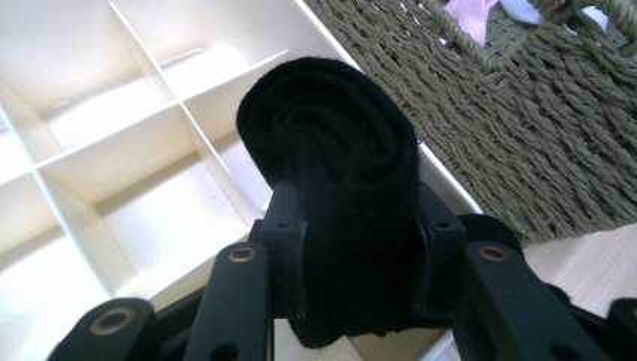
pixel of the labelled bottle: labelled bottle not found
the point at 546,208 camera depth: 16.7 centimeters
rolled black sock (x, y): 331,151
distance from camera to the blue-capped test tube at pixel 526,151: not visible
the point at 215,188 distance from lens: 17.5 centimeters
